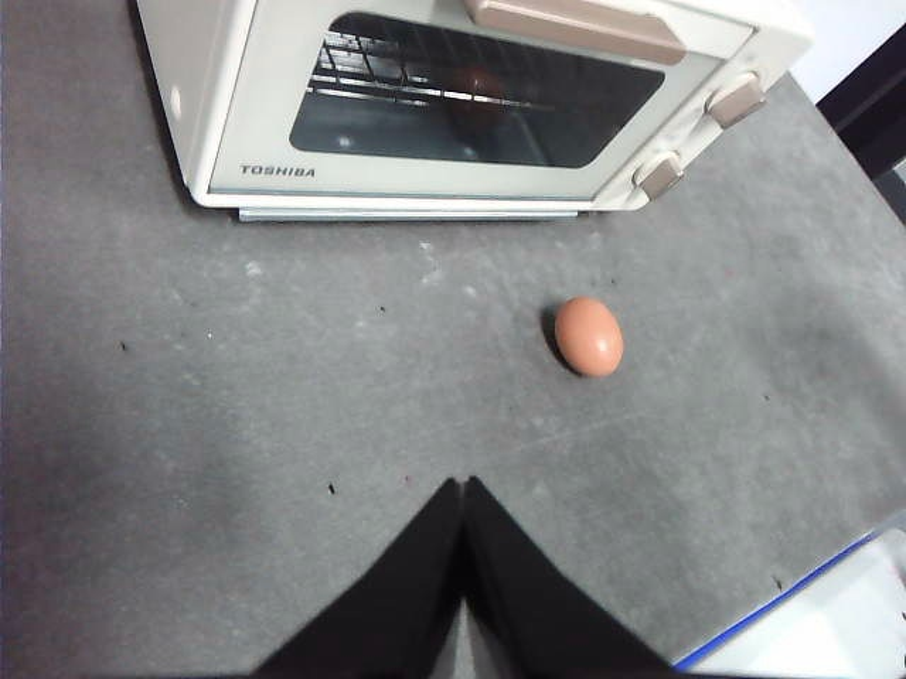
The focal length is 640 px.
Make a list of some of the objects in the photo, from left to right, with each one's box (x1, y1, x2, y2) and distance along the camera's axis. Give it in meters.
1. white toaster oven: [137, 0, 811, 221]; 0.310 m
2. brown egg: [555, 297, 624, 376]; 0.445 m
3. white tray with blue edge: [675, 512, 906, 679]; 0.464 m

